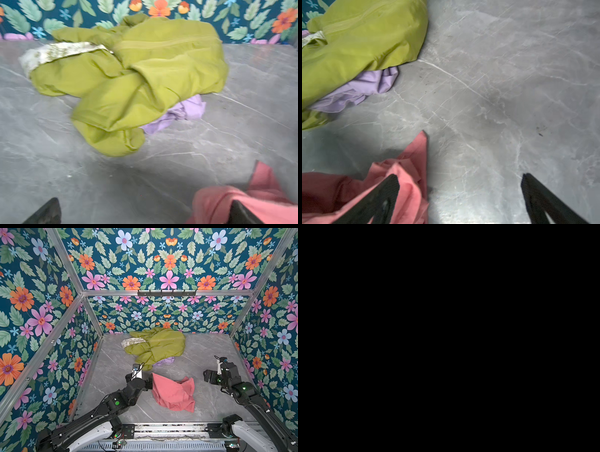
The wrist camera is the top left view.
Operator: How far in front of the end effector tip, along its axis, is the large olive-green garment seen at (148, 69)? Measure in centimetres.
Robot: 22.6 centimetres forward.
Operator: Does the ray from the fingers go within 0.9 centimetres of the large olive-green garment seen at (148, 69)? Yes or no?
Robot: No.
